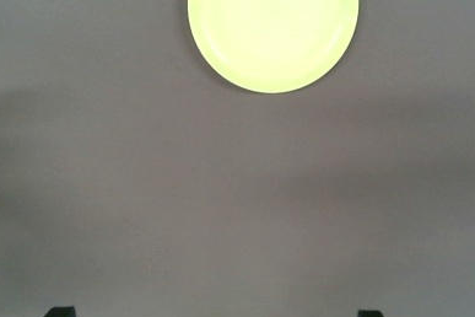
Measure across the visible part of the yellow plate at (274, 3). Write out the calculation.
Actual size ≈ 18.6 cm
Edge pixels: (187, 3), (359, 3)
Size in pixels = 359 - 187 = 172 px
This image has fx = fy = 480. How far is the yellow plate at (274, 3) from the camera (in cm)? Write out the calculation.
Distance from the camera = focal length · actual size / size in pixels = 480 · 18.6 / 172 = 51.9 cm
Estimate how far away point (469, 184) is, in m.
0.599
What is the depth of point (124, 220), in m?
0.586
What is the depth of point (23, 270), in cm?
59.8
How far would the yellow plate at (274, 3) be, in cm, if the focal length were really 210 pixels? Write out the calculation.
Distance from the camera = focal length · actual size / size in pixels = 210 · 18.6 / 172 = 22.7 cm
